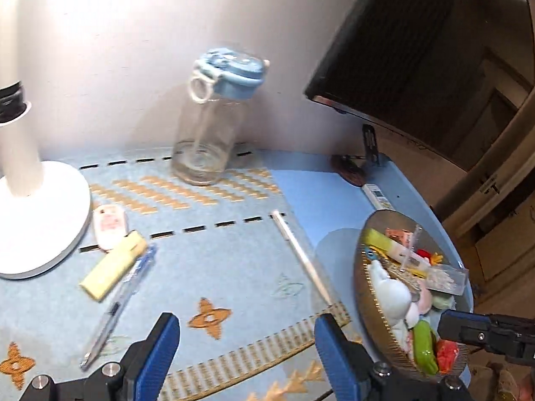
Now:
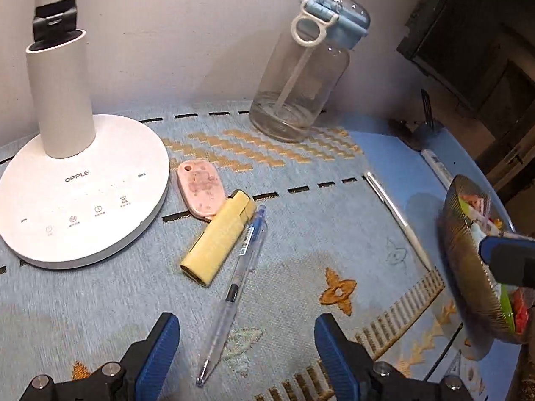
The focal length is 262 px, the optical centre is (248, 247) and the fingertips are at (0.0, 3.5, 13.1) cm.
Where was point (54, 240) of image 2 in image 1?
[7, 256]
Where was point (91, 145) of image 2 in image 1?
[38, 189]
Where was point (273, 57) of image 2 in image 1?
[185, 111]
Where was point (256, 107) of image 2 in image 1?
[174, 154]
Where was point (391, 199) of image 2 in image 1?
[298, 236]
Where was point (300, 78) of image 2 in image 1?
[210, 128]
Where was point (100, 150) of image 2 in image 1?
[43, 193]
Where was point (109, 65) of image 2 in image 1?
[56, 122]
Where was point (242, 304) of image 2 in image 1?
[122, 317]
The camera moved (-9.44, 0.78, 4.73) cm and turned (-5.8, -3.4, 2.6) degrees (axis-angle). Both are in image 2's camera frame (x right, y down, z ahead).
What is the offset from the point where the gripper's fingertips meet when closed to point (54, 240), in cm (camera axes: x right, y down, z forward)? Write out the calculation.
Same point in image 1: (7, 256)
Lens distortion: too large to triangulate
Depth by eye ≈ 13.9 cm
Right of the camera ≈ -12.9 cm
Down from the camera ≈ -0.4 cm
Offset = (right, down, depth) − fingertips = (-12.9, -0.4, 13.9) − (0.0, 3.5, 13.1) = (-12.9, -3.9, 0.8) cm
Between the fingers? no
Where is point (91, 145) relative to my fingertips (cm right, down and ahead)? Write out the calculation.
Same point in image 1: (38, 189)
Lens distortion: too large to triangulate
Depth by eye ≈ 18.2 cm
Right of the camera ≈ -13.4 cm
Down from the camera ≈ -8.7 cm
Offset = (right, down, depth) − fingertips = (-13.4, -8.7, 18.2) − (0.0, 3.5, 13.1) = (-13.4, -12.2, 5.1) cm
Between the fingers? no
